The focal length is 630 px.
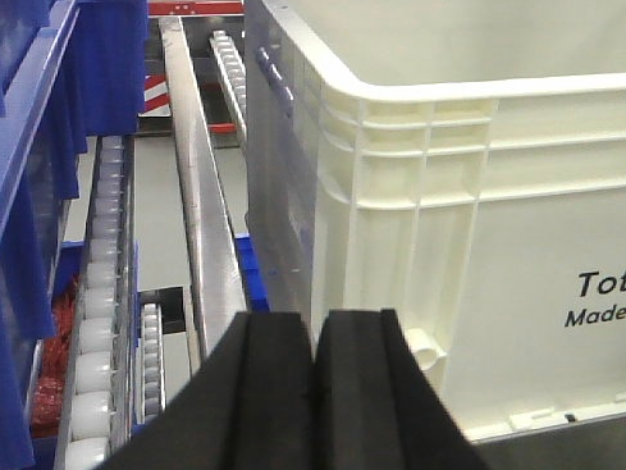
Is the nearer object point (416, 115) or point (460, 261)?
point (416, 115)

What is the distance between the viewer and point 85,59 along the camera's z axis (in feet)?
2.145

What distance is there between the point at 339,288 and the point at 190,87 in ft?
1.859

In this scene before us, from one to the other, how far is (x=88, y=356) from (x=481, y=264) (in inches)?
10.76

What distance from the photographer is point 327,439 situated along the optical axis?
0.084 metres

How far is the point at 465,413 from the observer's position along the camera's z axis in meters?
0.363

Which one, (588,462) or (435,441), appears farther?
(588,462)

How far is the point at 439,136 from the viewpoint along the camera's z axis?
24.7 centimetres

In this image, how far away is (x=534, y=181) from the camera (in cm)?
27.5

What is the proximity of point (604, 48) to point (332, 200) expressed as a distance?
42.0 cm

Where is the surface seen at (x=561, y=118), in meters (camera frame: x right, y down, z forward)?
(0.101, -0.048, 0.258)

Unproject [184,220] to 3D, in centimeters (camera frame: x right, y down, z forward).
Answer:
(-10.8, -1.2, 53.8)

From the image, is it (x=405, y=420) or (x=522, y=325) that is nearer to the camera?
(x=405, y=420)

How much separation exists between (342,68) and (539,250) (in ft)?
0.425

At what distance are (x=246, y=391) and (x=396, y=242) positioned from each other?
0.616ft

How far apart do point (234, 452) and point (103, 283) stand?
1.463 feet

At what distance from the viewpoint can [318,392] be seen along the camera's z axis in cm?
9.7

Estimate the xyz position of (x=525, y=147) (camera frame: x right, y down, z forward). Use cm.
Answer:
(8.8, -3.6, 26.1)

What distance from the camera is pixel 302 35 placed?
0.307 meters

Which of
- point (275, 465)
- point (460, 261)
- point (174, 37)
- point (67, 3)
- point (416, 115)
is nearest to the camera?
point (275, 465)

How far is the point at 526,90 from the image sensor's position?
0.245 metres

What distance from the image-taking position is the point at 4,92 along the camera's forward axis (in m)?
0.364

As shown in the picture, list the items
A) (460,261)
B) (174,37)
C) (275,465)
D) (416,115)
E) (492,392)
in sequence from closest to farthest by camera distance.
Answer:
(275,465) → (416,115) → (460,261) → (492,392) → (174,37)
